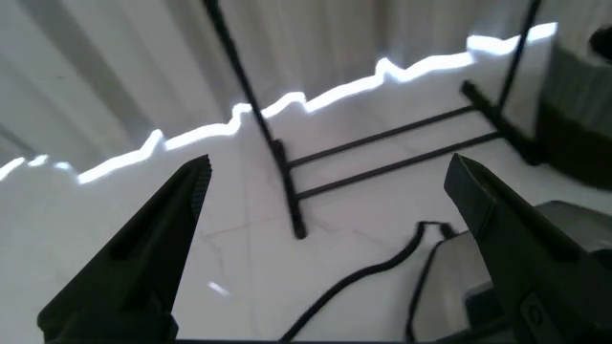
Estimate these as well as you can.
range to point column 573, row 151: 78.0 centimetres
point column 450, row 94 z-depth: 111.2 centimetres
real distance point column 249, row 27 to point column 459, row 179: 98.8 centimetres
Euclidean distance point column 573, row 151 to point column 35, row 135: 166.7 centimetres
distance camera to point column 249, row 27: 101.4 centimetres
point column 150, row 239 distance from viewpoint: 14.6 centimetres
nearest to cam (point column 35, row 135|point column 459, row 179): point column 459, row 179
